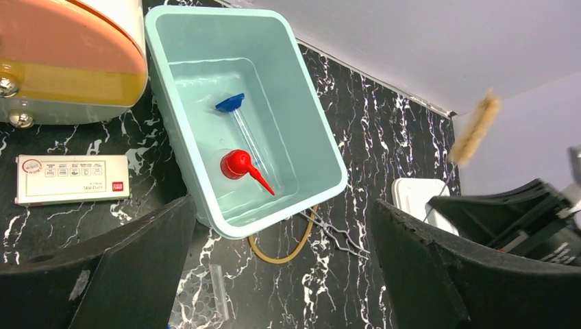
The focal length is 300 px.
**Question:** State the distance between the gripper fingertips and the teal bin at (225, 49). Answer in centimetres. Answer in JSON.
**Answer:** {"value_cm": 40}

**Question:** State the distance between the gripper fingertips and the bristle brush at (487, 110). Answer in centimetres. Answer in JSON.
**Answer:** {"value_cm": 33}

